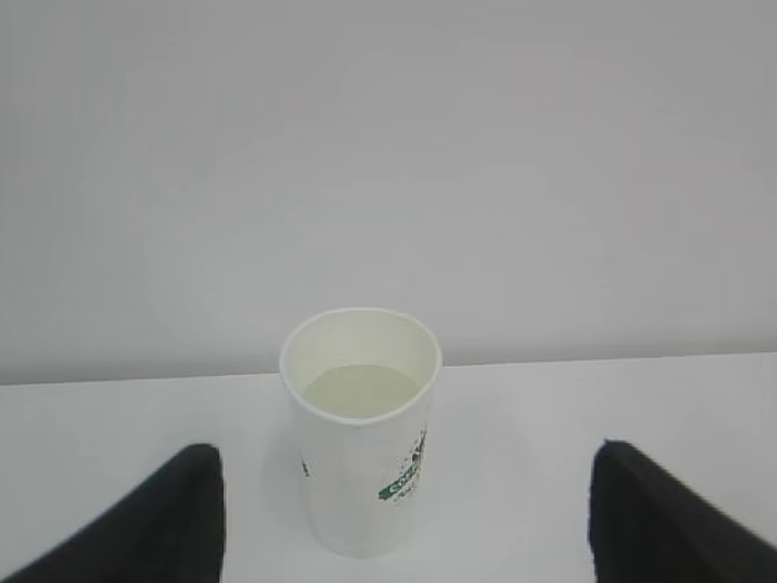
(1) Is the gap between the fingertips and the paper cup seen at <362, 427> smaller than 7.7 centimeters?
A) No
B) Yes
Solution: A
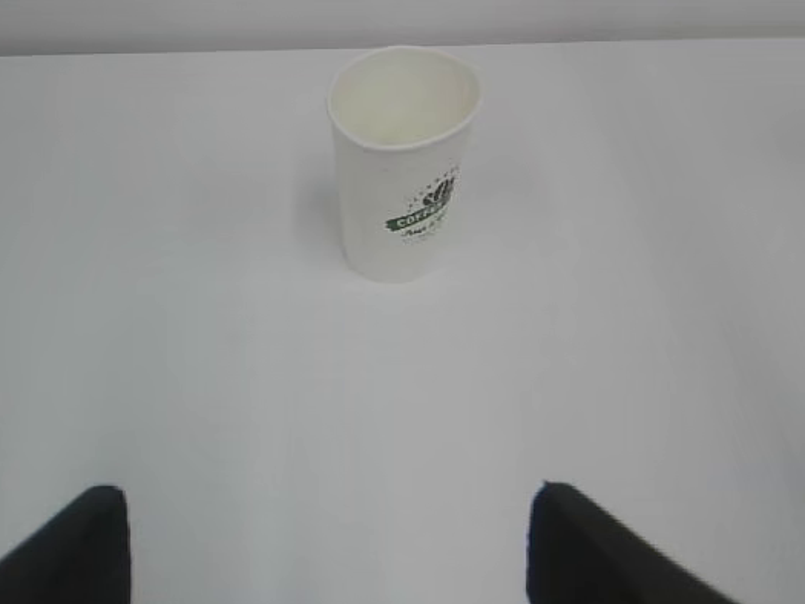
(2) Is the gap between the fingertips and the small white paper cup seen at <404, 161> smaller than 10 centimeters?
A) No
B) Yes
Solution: A
